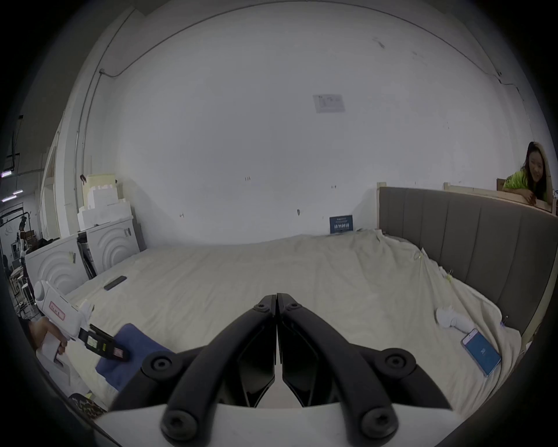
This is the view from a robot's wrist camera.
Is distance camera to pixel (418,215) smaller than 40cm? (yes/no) No.
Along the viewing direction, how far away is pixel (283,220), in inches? Approximately 48.0in.
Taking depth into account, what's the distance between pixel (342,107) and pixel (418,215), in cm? Approximately 94.7cm.
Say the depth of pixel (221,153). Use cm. Approximately 114.5cm.
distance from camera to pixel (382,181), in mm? Approximately 1088mm.
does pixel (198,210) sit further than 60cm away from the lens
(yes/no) Yes.
